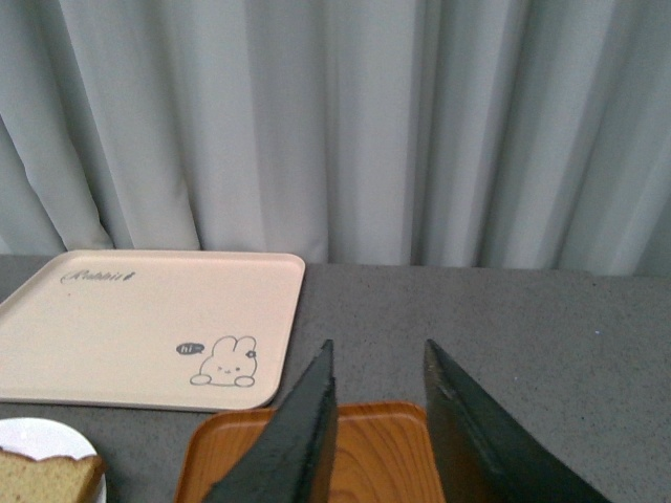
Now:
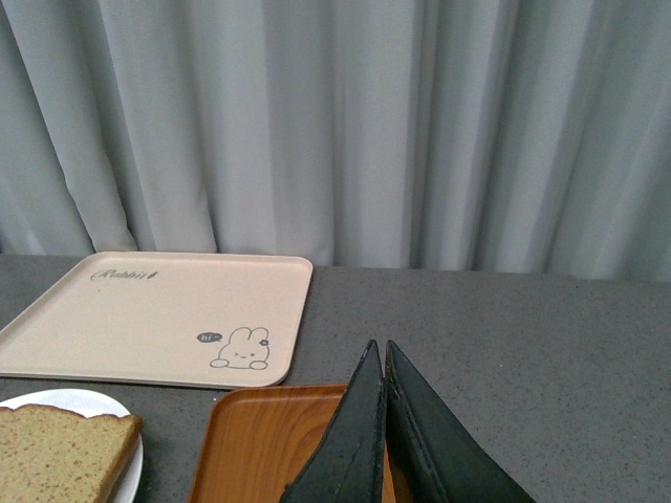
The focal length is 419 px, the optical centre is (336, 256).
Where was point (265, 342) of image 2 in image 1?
[252, 353]
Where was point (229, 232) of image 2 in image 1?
[212, 228]
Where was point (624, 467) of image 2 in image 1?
out of view
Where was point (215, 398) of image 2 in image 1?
[195, 423]
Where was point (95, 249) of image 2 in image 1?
[66, 248]
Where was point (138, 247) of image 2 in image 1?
[114, 245]
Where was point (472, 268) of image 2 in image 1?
[478, 264]
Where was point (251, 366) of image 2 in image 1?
[236, 382]
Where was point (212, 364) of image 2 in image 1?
[192, 381]
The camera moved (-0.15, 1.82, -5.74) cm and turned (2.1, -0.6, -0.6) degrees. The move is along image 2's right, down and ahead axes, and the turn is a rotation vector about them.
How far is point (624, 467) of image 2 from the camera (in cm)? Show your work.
In image 1: out of view, so can't triangulate
Depth ≈ 37.1 cm
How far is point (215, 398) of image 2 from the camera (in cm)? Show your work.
In image 1: (195, 423)
Lens distortion: small
Without the rotation = (195, 423) rotated by (-2.1, 0.6, 0.6) degrees = (196, 439)
Disparity in y = 439 - 398 = 41 px
Pixels from centre = 439 - 256 = 183 px
Depth = (focal length × move down - pixels from centre × move ahead) / disparity = (419 × 1.82 - 183 × (-5.74)) / 41 = (762.58 - (-1050.42)) / 41 = 1813 / 41 = 44.2 cm
